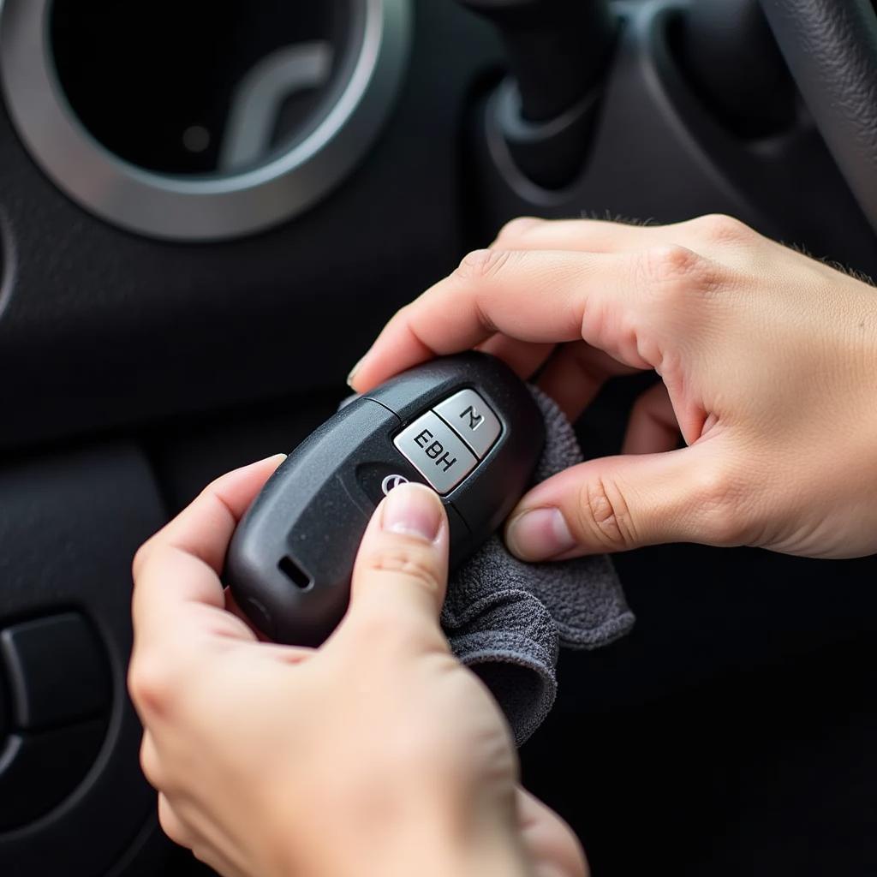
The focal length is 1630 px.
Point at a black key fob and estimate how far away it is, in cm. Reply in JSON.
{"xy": [366, 463], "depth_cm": 41.6}
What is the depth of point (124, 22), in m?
0.541
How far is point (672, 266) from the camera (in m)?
0.427
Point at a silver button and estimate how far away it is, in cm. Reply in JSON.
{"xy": [436, 451], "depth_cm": 43.0}
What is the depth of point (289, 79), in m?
0.571
